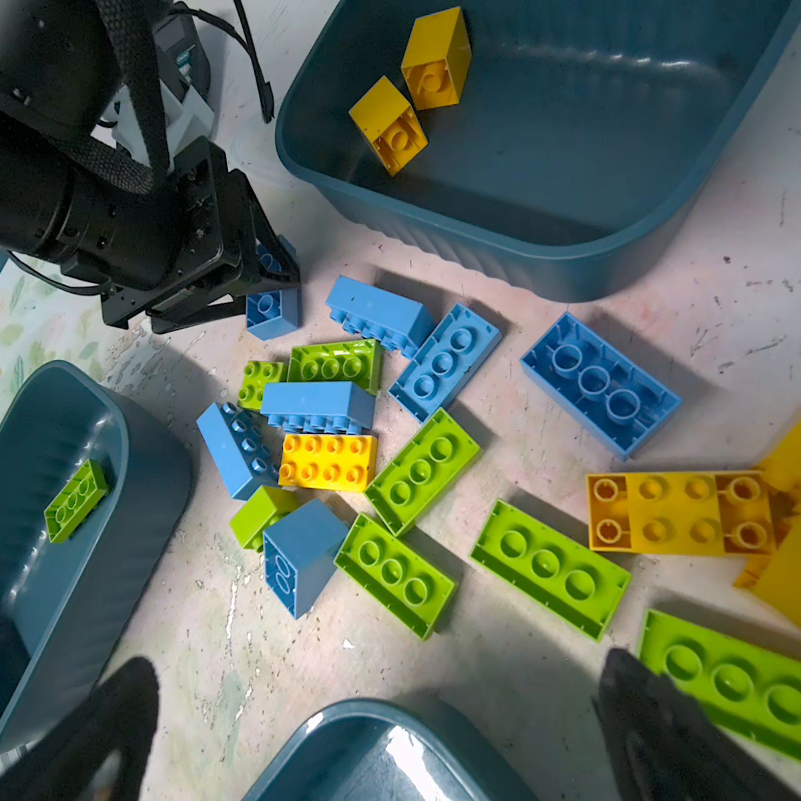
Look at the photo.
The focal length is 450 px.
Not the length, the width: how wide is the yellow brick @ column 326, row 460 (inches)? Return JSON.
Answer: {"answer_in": 1.2}
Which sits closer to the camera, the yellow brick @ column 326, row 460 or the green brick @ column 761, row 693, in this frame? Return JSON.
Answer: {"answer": "green brick"}
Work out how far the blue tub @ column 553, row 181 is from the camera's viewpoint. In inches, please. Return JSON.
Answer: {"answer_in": 10.4}
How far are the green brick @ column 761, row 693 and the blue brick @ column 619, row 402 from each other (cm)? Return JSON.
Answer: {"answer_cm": 11.5}
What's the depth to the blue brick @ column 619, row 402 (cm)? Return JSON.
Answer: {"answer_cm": 21.0}
